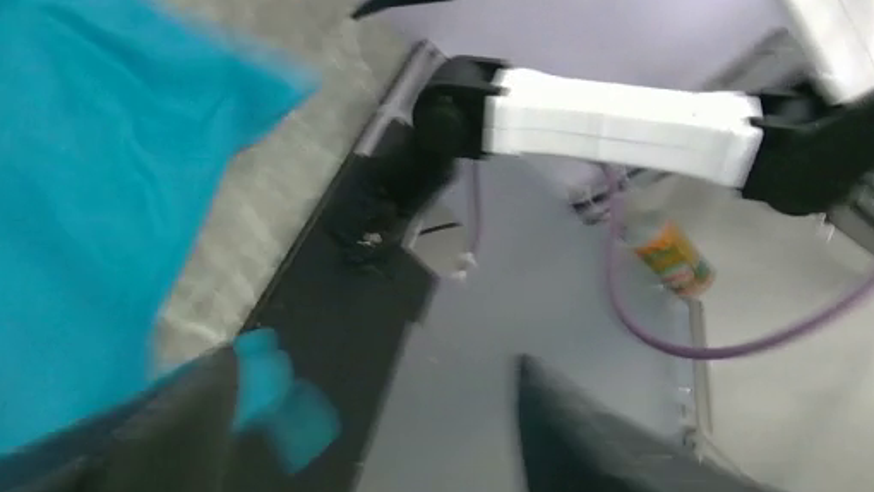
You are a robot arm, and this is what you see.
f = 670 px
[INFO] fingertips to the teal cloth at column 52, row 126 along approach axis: 26cm
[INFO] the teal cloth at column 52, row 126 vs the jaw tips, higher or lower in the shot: higher
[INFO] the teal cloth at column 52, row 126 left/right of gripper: left
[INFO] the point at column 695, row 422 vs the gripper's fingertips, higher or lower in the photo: lower
